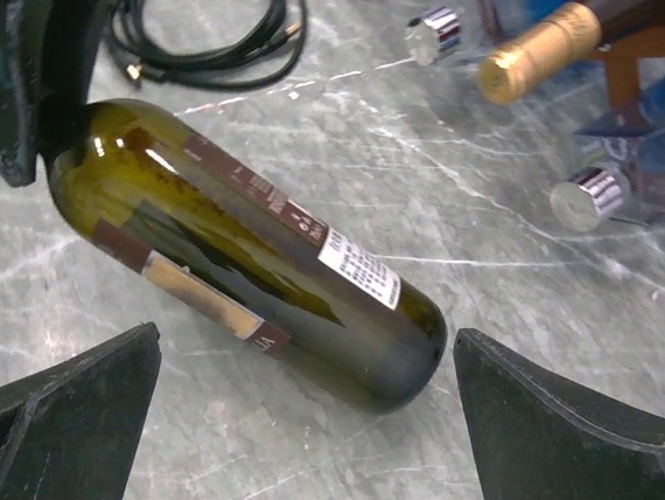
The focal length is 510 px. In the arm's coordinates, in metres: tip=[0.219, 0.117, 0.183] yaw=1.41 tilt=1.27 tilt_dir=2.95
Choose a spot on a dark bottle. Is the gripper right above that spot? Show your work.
Dark bottle: at (545, 53)
Going straight down, the gripper lands at: (290, 420)
Offset right in the picture ≈ 0.130 m
Offset up in the picture ≈ 0.174 m
Picture right, in the arm's axes = (cos(yaw), sin(yaw)) = (cos(1.41), sin(1.41)) = (0.160, 0.987)
Picture up, in the arm's axes = (-sin(yaw), cos(yaw)) = (-0.987, 0.160)
Move = offset right × picture right + offset up × picture up = 0.130 × (0.160, 0.987) + 0.174 × (-0.987, 0.160) = (-0.151, 0.156) m
Target = tip + move = (0.219, 0.117) + (-0.151, 0.156) = (0.068, 0.273) m
Length of the move = √((-0.151)² + 0.156²) = 0.217 m
Lined up (within 0.02 m)? 0.217 ≥ 0.02, so no
